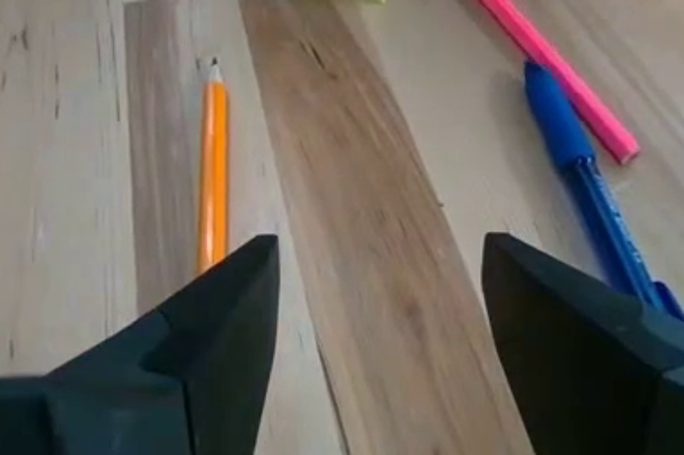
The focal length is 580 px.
With the origin at the orange pencil at (213, 166) and x increasing to the left in the image, is the blue pen at (592, 195)'s x coordinate negative or positive?
negative

A crop window starts centred on the image; to bring it closer to the blue pen at (592, 195), should it slide left or right?
right

As the wrist camera sees it, which direction, right or left, takes the gripper away from contact with the orange pencil at (213, 166)?
right

